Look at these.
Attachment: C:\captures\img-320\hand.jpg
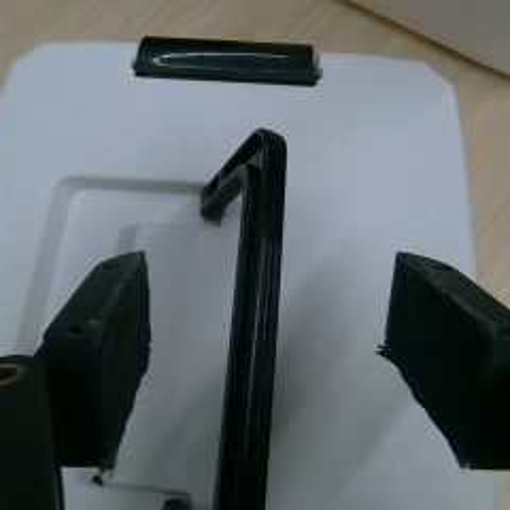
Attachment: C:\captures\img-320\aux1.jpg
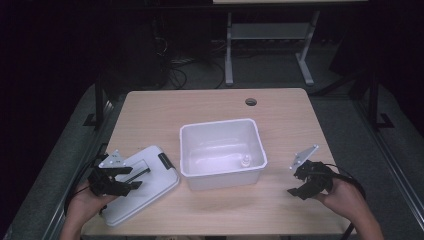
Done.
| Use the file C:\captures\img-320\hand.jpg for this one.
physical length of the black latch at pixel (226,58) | 7 cm. |
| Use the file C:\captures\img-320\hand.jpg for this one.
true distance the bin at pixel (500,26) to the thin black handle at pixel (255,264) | 16 cm. |
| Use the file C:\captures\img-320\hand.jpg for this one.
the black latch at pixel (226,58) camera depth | 17 cm. |
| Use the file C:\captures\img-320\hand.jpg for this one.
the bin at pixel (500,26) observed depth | 18 cm. |
